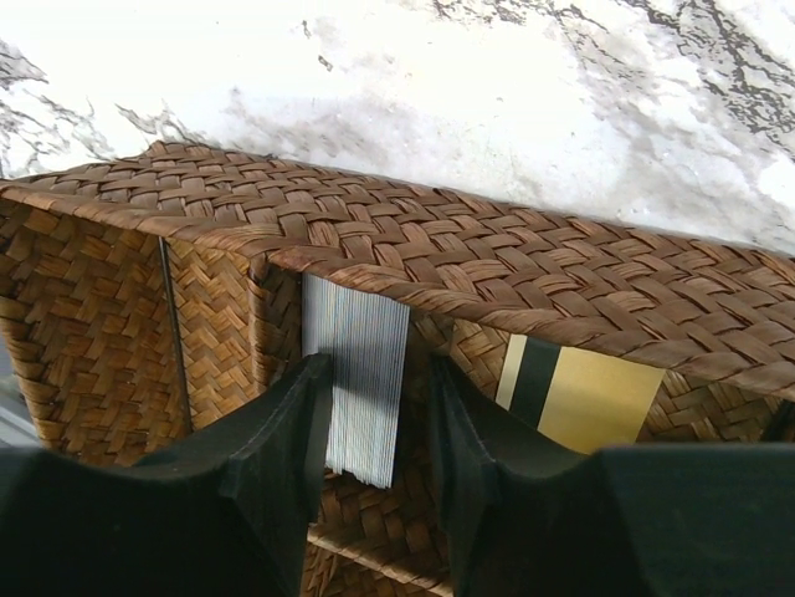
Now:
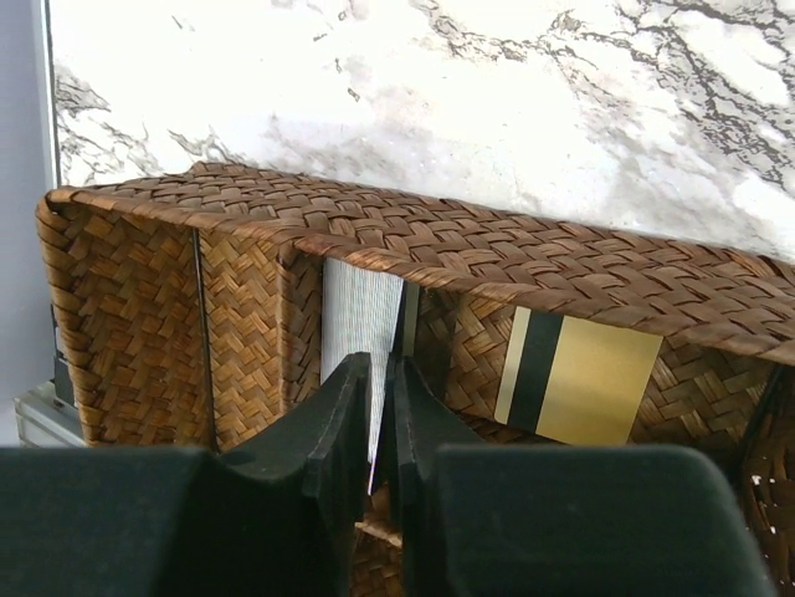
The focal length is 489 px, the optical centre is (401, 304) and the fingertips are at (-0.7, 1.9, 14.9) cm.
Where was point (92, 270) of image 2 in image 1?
[38, 271]
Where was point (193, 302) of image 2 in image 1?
[160, 296]
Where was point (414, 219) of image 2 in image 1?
[406, 219]
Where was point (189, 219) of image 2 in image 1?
[142, 224]
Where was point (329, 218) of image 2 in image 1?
[309, 222]
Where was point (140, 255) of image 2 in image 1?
[95, 250]
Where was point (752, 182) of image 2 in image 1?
[781, 164]
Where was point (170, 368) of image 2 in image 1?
[138, 369]
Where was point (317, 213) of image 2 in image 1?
[294, 215]
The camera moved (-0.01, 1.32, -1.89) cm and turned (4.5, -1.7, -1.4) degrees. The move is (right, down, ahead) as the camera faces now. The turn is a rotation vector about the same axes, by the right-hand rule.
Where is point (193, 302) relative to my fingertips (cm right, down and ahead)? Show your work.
In image 1: (160, 296)
Lens distortion: small
With the camera's turn undone = (160, 296) rotated by (-4.5, 1.7, 1.4) degrees = (177, 329)
Disparity in y = 329 - 302 = 27 px
Pixels from centre = 329 - 304 = 25 px
Depth = (focal length * move down - pixels from centre * move ahead) / disparity = (489 * 1.32 - 25 * (-1.89)) / 27 = (645.48 - (-47.25)) / 27 = 692.73 / 27 = 25.7 cm
Right of the camera = (x - centre x) * depth / focal length = (193 - 401) * 25.7 / 489 = -10.9 cm
Down from the camera = (y - centre y) * depth / focal length = (302 - 304) * 25.7 / 489 = -0.1 cm
Offset = (right, down, depth) - fingertips = (-10.9, -0.1, 25.7) - (-0.7, 1.9, 14.9) = (-10.2, -2.0, 10.8) cm
If I closed now, would that point be between the fingertips? no
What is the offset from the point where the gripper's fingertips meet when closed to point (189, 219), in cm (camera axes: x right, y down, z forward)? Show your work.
In image 1: (142, 224)
Lens distortion: small
With the camera's turn undone = (142, 224) rotated by (-4.5, 1.7, 1.4) degrees = (164, 258)
Disparity in y = 258 - 219 = 39 px
Pixels from centre = 258 - 304 = -46 px
Depth = (focal length * move down - pixels from centre * move ahead) / disparity = (489 * 1.32 - (-46) * (-1.89)) / 39 = (645.48 - 86.94) / 39 = 558.54 / 39 = 14.3 cm
Right of the camera = (x - centre x) * depth / focal length = (189 - 401) * 14.3 / 489 = -6.2 cm
Down from the camera = (y - centre y) * depth / focal length = (219 - 304) * 14.3 / 489 = -2.5 cm
Offset = (right, down, depth) - fingertips = (-6.2, -2.5, 14.3) - (-0.7, 1.9, 14.9) = (-5.5, -4.4, -0.6) cm
If I closed now, would that point be between the fingertips? no
